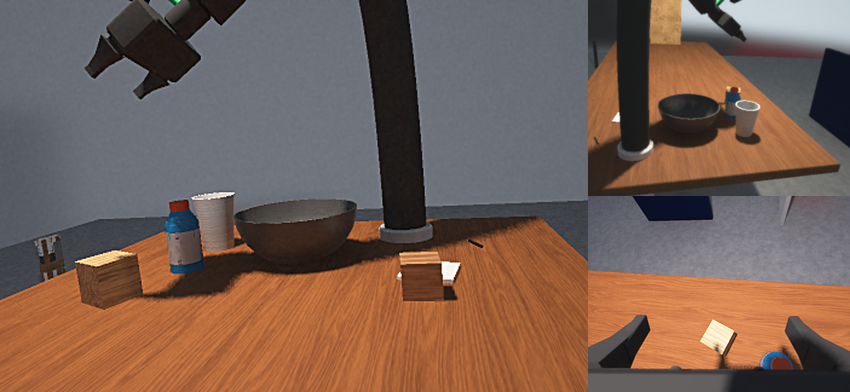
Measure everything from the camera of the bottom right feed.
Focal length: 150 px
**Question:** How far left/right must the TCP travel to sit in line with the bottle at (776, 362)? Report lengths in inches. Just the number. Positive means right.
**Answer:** 3.8

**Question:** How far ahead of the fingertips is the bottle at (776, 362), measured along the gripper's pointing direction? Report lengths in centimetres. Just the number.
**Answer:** 7.2

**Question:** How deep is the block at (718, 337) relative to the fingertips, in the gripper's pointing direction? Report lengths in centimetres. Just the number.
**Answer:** 15.3

